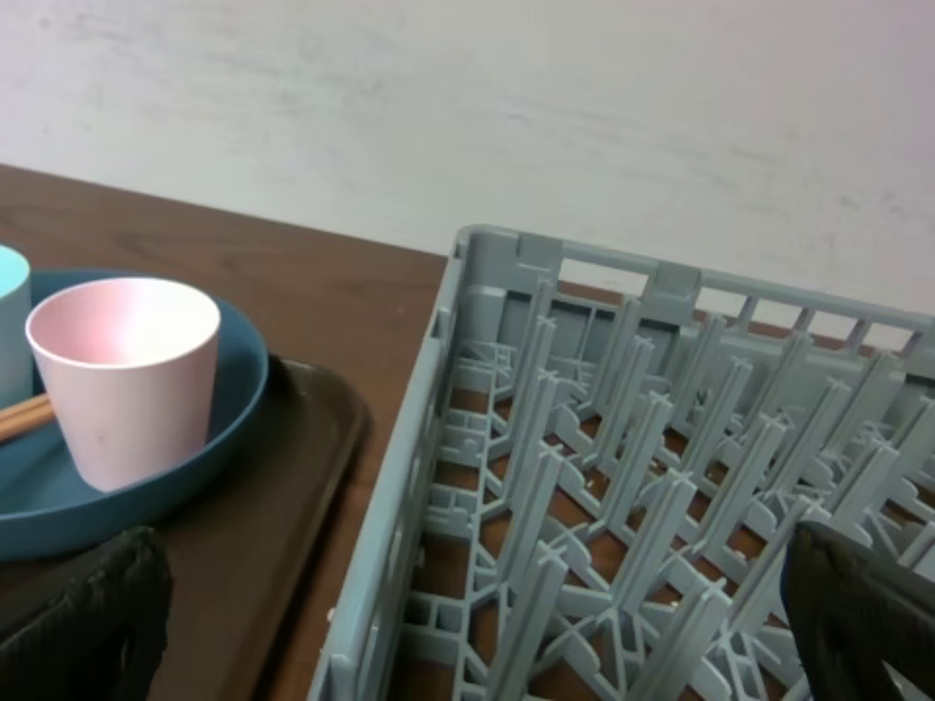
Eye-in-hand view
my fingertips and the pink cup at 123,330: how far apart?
roughly 270 mm
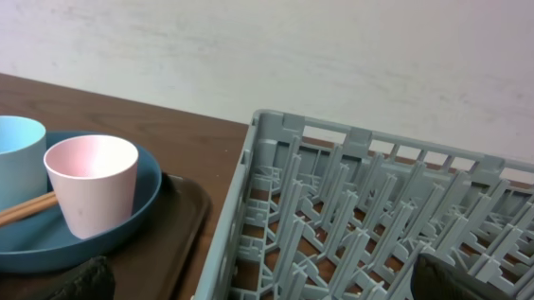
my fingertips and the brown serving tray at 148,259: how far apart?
roughly 229 mm
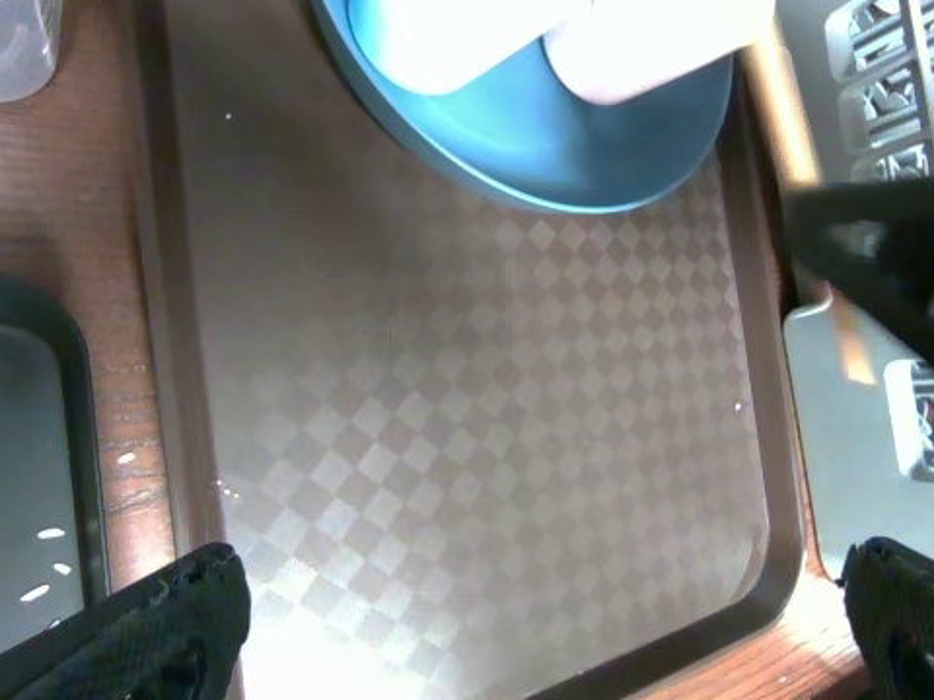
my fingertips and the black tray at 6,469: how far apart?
roughly 183 mm
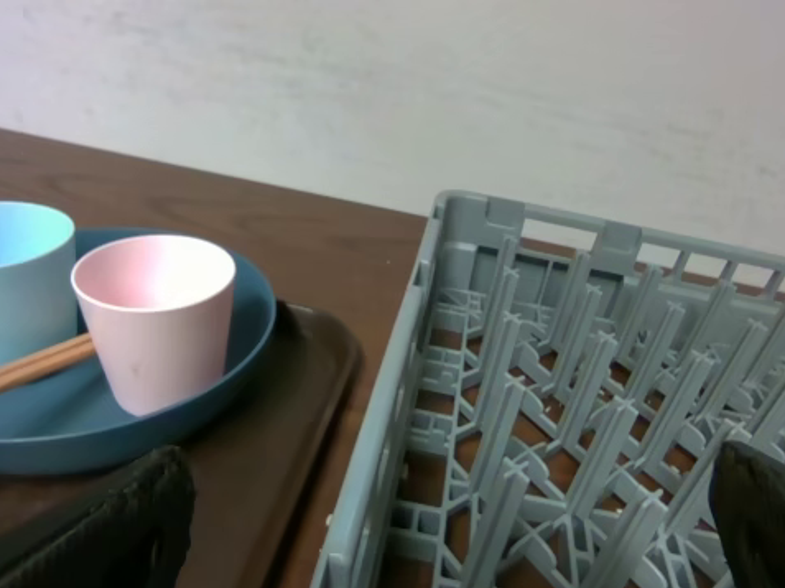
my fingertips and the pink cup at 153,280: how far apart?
roughly 271 mm
